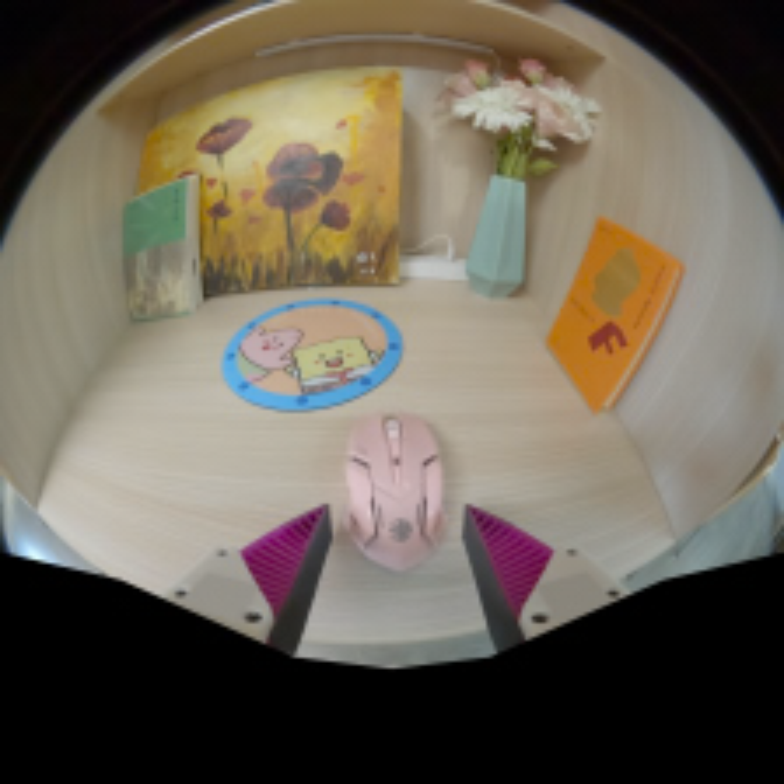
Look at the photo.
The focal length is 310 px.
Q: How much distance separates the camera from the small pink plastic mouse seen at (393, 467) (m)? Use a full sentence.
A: In camera coordinates, the small pink plastic mouse seen at (393, 467) has a depth of 0.191 m.
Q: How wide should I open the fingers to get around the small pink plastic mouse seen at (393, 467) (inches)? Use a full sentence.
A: A gripper closing on the small pink plastic mouse seen at (393, 467) needs an opening of about 2.2 in.
